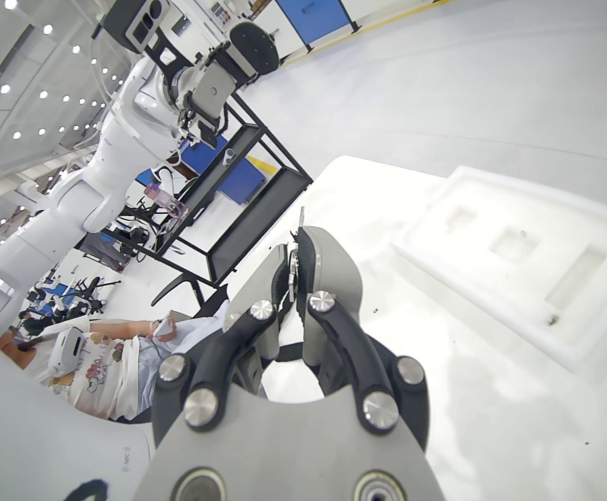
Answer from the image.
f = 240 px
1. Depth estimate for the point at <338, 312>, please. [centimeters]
8.2
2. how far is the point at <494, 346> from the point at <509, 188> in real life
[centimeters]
25.3
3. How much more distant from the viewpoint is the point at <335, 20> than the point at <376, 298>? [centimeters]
277.2
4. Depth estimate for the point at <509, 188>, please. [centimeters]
37.5
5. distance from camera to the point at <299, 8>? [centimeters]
339.0
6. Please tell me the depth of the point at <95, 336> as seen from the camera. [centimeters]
78.2
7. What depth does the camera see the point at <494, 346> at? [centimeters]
32.9
